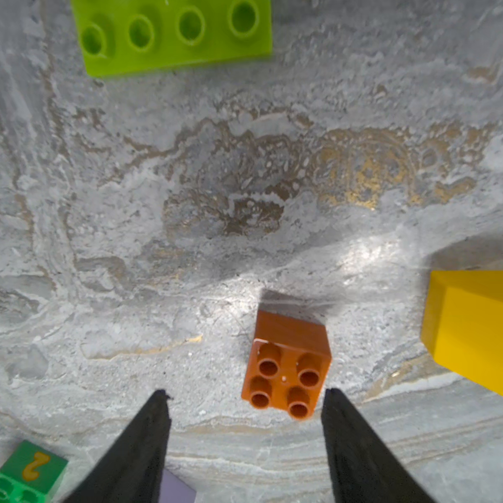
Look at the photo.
Determine whether the green brick @ 134,35 is down or up from the orange brick @ 291,353 in the image. Return JSON.

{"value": "up"}

one word, left or right: which side of the green brick @ 134,35 is the orange brick @ 291,353 on in the picture? Return JSON.

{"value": "right"}

Can you tell me whether moving the gripper 10cm forward would leave its fingertips short of the green brick @ 134,35? Return JSON.

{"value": false}

With a forward move of 3.6cm, do the fingertips end up beyond where they'd be level with the orange brick @ 291,353? Return JSON.

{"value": true}

